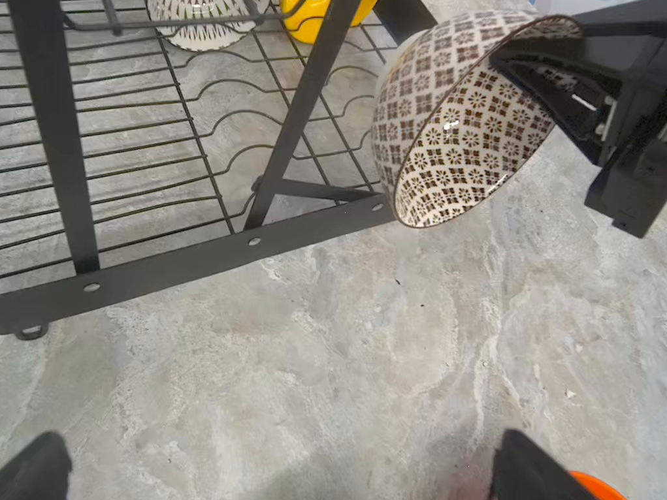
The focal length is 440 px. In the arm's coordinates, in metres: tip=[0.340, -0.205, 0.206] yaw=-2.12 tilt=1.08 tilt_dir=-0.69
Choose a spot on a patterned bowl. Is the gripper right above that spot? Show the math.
Patterned bowl: pixel (459, 128)
Going straight down, the gripper lands at: (196, 497)
Offset right in the image ≈ 0.136 m
Offset up in the image ≈ 0.178 m
Image right, in the arm's axes = (cos(yaw), sin(yaw)) = (cos(-2.12), sin(-2.12)) = (-0.522, -0.853)
Image up, in the arm's axes = (-sin(yaw), cos(yaw)) = (0.853, -0.522)
Move = offset right * image right + offset up * image up = 0.136 * (-0.522, -0.853) + 0.178 * (0.853, -0.522) = (0.081, -0.209) m
New position = tip + move = (0.340, -0.205) + (0.081, -0.209) = (0.421, -0.414) m
Distance to move = sqrt(0.081^2 + (-0.209)^2) = 0.224 m
Lined up (within 0.02 m)? 0.224 >= 0.02, so no
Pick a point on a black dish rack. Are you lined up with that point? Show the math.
Black dish rack: pixel (137, 164)
Going straight down, the gripper lands at: (196, 497)
Offset right in the image ≈ -0.066 m
Offset up in the image ≈ 0.206 m
Image right, in the arm's axes = (cos(yaw), sin(yaw)) = (cos(-2.12), sin(-2.12)) = (-0.522, -0.853)
Image up, in the arm's axes = (-sin(yaw), cos(yaw)) = (0.853, -0.522)
Move = offset right * image right + offset up * image up = -0.066 * (-0.522, -0.853) + 0.206 * (0.853, -0.522) = (0.210, -0.051) m
New position = tip + move = (0.340, -0.205) + (0.210, -0.051) = (0.550, -0.256) m
Distance to move = sqrt(0.210^2 + (-0.051)^2) = 0.216 m
Lined up (within 0.02 m)? 0.216 >= 0.02, so no
